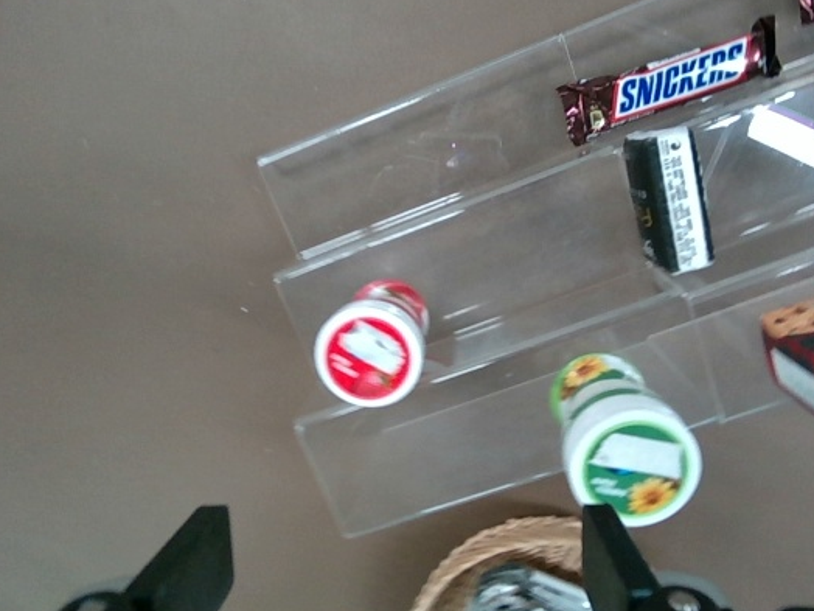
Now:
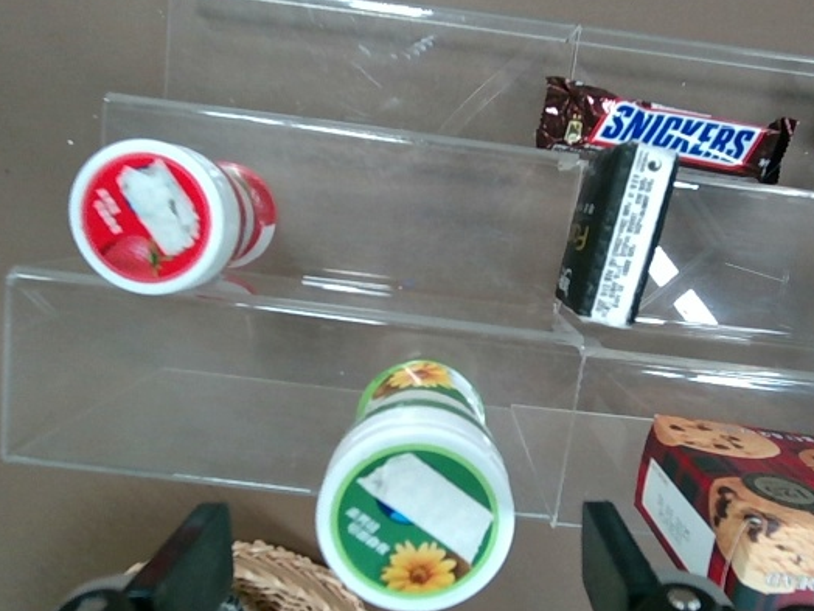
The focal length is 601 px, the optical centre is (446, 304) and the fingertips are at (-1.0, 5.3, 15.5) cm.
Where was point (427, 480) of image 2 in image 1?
[631, 444]
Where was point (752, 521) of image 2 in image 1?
out of view
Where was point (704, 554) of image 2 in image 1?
out of view
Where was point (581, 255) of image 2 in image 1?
[653, 230]
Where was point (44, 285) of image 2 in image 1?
[322, 424]
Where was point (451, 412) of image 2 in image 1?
[621, 394]
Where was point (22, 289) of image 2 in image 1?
[309, 432]
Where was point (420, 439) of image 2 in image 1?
[614, 422]
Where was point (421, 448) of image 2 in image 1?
[618, 427]
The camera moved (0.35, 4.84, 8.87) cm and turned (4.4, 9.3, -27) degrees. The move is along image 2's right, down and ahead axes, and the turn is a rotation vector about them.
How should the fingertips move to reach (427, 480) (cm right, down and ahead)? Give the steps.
Same point in image 1: (631, 444)
Lens distortion: small
Without the rotation = (631, 444) rotated by (-4.4, -9.3, 27) degrees = (442, 535)
Shift in y = 535 - 480 = 55 px
Pixels from centre = 535 - 304 = 231 px
Depth = (focal length · move down - pixels from centre · move ahead) / shift = (601 · 4.84 - 231 · 8.87) / 55 = (2908.84 - 2048.97) / 55 = 859.87 / 55 = 15.6 cm
Right of the camera = (x - centre x) · depth / focal length = (427 - 446) · 15.6 / 601 = -0.5 cm
Down from the camera = (y - centre y) · depth / focal length = (480 - 304) · 15.6 / 601 = 4.6 cm
Offset = (right, down, depth) - fingertips = (-0.5, 4.6, 15.6) - (-1.0, 5.3, 15.5) = (0.5, -0.7, 0.1) cm
Is that point where the fingertips would close? yes
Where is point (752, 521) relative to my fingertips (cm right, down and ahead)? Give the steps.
Same point in image 1: out of view, so can't triangulate
Depth ≈ 16.8 cm
Right of the camera ≈ 8.7 cm
Down from the camera ≈ 6.2 cm
Offset = (right, down, depth) - fingertips = (8.7, 6.2, 16.8) - (-1.0, 5.3, 15.5) = (9.7, 0.9, 1.3) cm
Is that point where the fingertips would close? no
